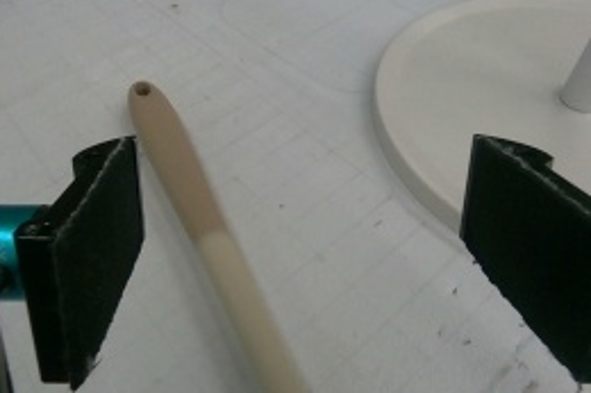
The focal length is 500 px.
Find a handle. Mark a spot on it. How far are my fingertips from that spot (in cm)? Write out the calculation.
Where the fingertips would meet: at (290, 178), depth ≈ 11.2 cm
Handle: at (196, 196), depth ≈ 22.7 cm
Ahead = object depth - fingertip depth = 22.7 - 11.2 = 11.5 cm
Right of the fingertips ≈ -3.4 cm
Down from the fingertips ≈ 1.5 cm
Straight-line distance = √(ahead² + right² + down²) = √(11.5² + (-3.4)² + 1.5²) = 12.1 cm
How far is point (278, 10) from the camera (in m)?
0.342
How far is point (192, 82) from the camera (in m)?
0.294
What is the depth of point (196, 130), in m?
0.268
